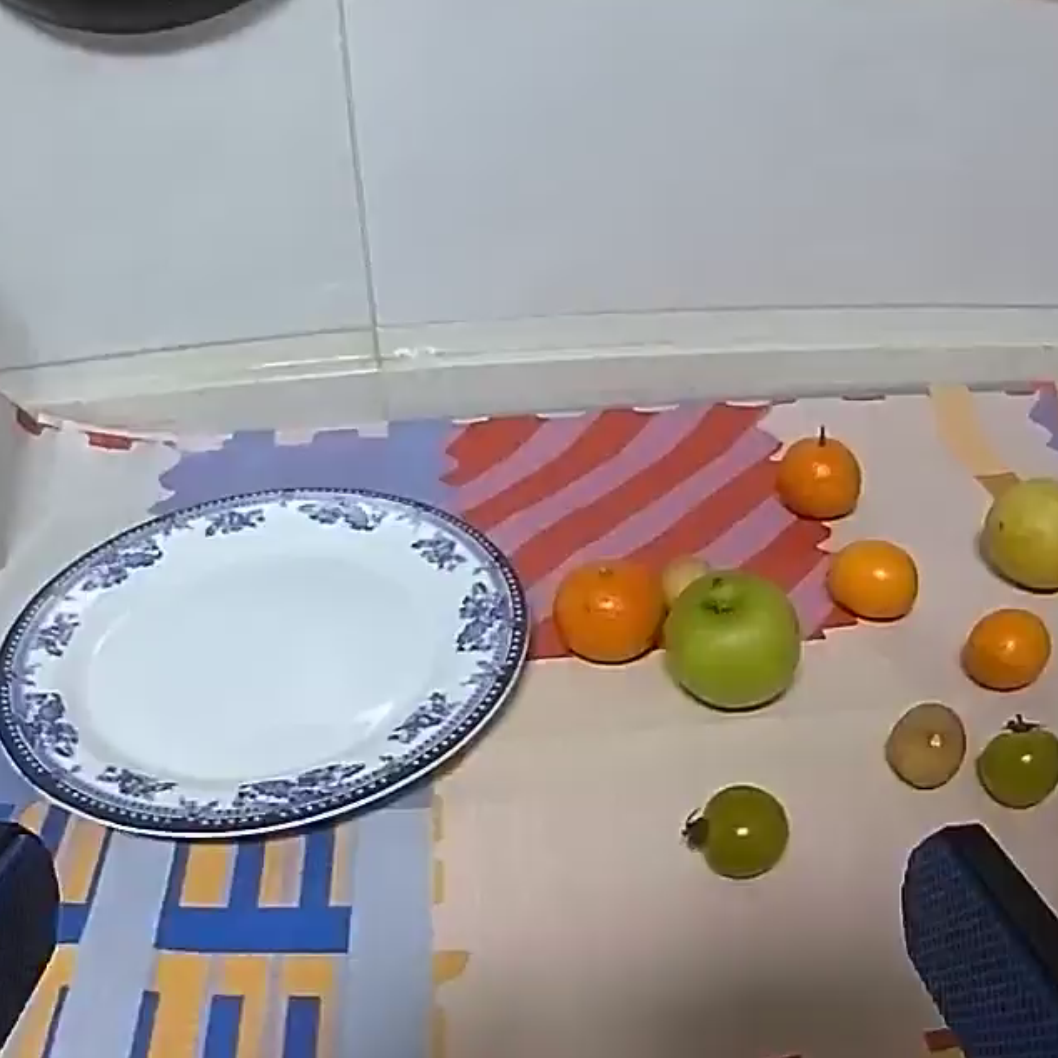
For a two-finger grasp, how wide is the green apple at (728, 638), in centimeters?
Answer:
About 4.8 cm across.
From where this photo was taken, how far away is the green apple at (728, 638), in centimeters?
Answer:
Approximately 34.5 cm.
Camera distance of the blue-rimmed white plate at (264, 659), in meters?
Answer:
Its depth is about 0.407 m.
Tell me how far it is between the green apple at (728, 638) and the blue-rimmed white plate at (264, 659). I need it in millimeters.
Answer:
About 184 mm, straight-line.
